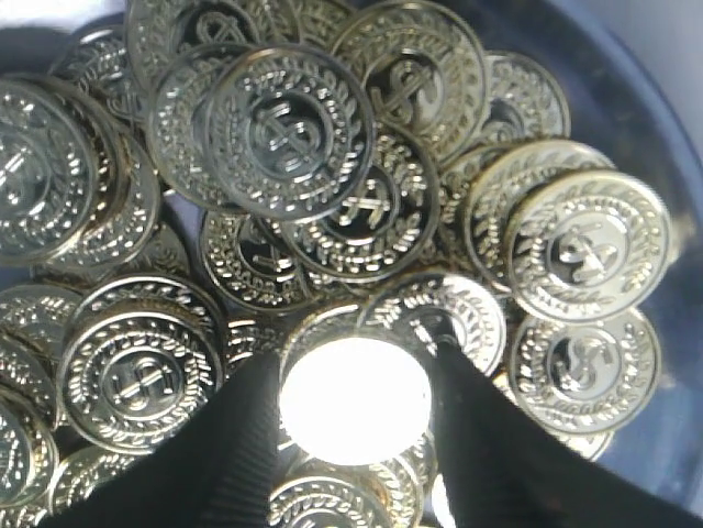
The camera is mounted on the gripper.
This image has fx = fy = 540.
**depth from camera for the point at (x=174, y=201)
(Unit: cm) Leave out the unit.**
11.3

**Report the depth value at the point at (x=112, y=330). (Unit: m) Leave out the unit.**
0.114

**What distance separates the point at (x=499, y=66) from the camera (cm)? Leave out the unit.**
10.7

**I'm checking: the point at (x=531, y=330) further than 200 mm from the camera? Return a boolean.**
False

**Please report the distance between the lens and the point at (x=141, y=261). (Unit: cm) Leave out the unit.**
11.5

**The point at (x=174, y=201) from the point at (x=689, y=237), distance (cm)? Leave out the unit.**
10.8

